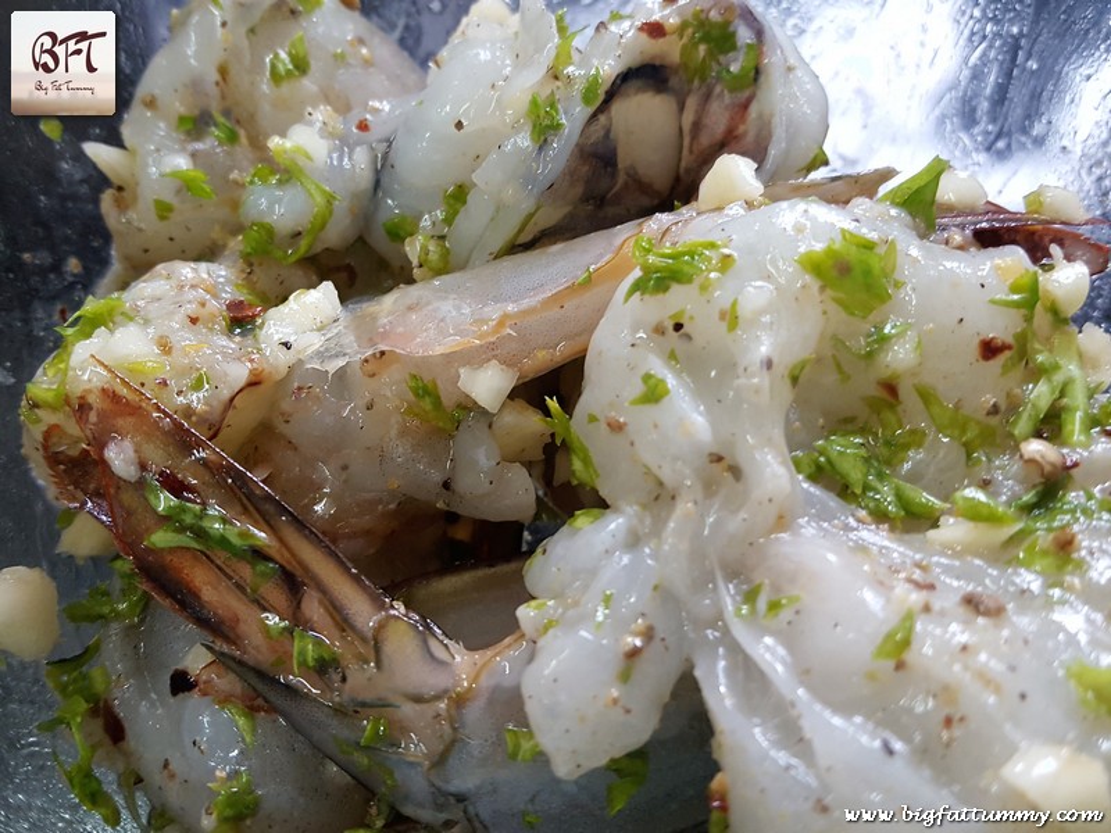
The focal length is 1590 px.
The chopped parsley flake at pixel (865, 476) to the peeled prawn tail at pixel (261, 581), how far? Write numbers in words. five centimetres
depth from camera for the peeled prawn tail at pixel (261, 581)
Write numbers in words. twelve centimetres
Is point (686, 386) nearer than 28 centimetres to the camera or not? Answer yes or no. yes
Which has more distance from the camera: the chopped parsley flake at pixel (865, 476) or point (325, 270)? point (325, 270)
